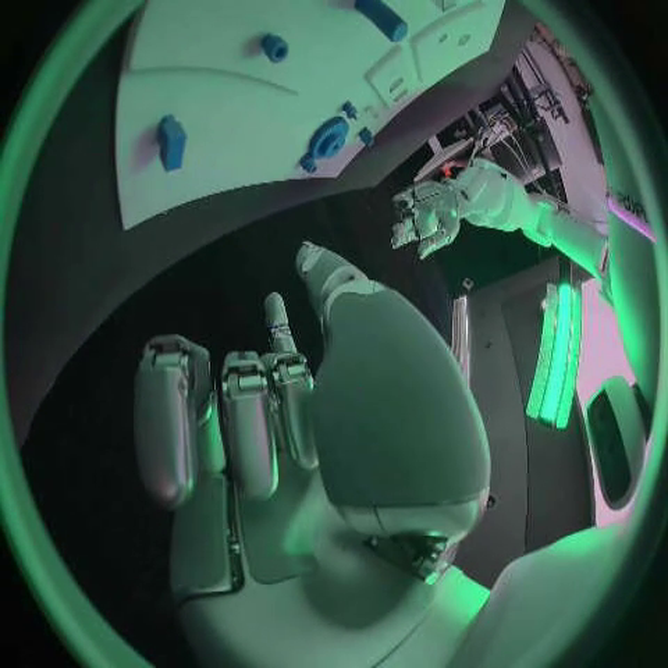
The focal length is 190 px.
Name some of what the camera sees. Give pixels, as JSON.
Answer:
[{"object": "board", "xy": [237, 113]}]

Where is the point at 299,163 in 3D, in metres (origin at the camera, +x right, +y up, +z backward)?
(-0.042, 0.200, -0.231)

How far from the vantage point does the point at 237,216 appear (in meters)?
0.250

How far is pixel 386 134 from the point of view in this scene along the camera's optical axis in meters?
0.303

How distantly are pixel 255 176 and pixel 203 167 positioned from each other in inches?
3.19

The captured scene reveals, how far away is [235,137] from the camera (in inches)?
4.70

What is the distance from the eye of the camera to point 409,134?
0.362 meters

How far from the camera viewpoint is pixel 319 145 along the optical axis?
20.1 centimetres

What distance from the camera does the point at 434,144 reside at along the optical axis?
3.456 ft

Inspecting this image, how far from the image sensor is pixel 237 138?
12.2 centimetres

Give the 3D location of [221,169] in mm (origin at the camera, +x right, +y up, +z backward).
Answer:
(-106, 131, -141)

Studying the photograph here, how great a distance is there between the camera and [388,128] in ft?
0.929
